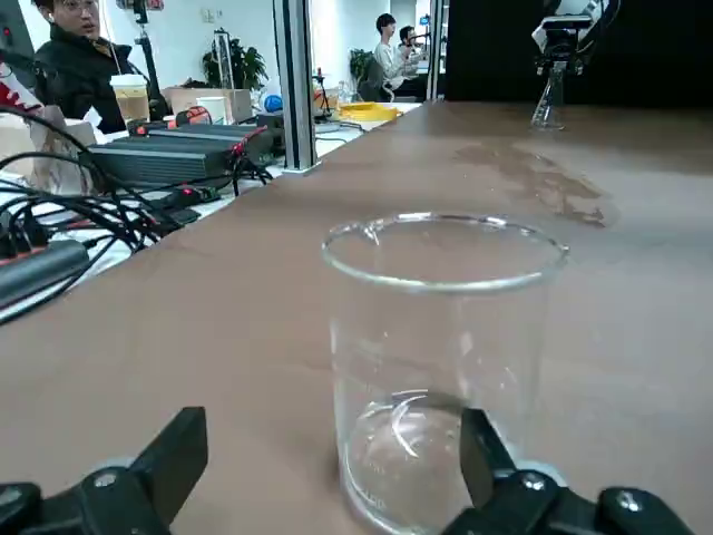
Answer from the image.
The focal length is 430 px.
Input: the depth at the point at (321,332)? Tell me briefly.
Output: It's about 32.5 cm away.
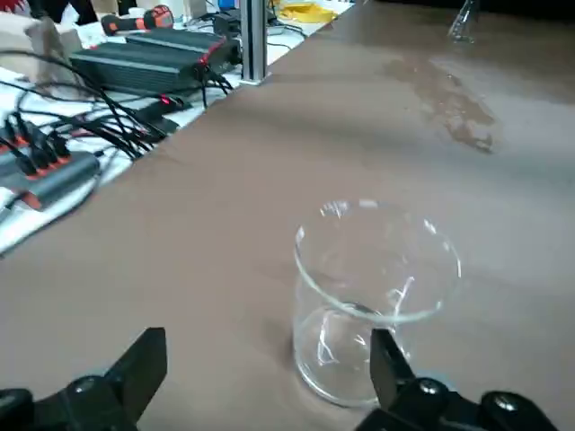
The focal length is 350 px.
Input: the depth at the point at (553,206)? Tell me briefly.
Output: It's about 43.3 cm away.
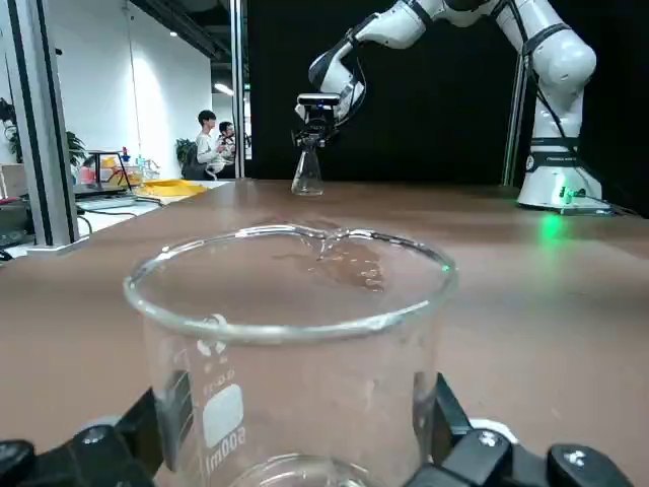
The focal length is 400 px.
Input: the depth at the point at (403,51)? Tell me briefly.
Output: It's about 155.1 cm away.
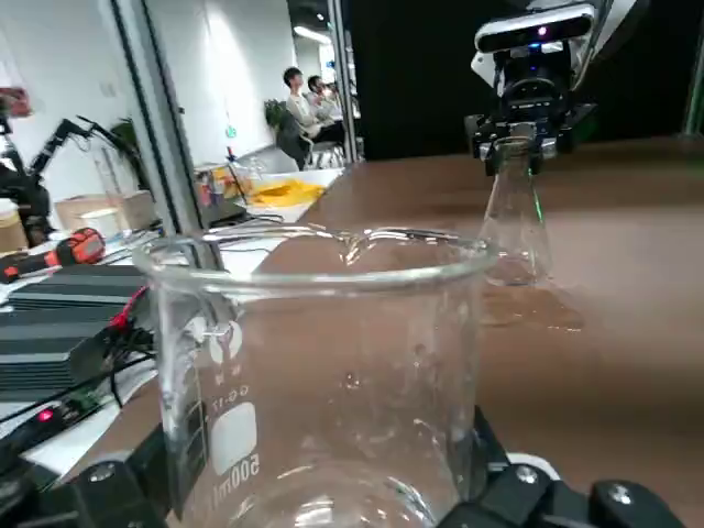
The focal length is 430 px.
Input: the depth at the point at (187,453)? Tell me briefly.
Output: It's about 12.4 cm away.
